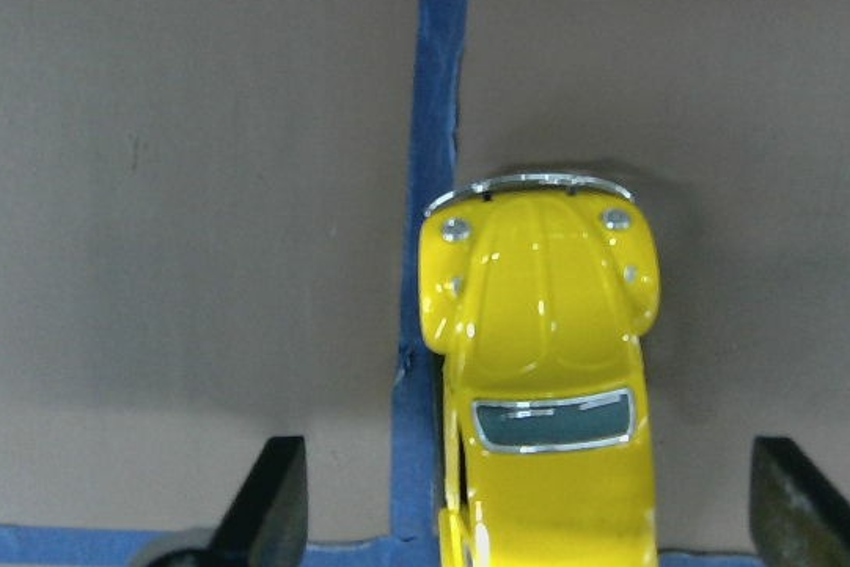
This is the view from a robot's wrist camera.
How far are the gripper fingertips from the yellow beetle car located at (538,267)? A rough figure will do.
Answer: 0.05m
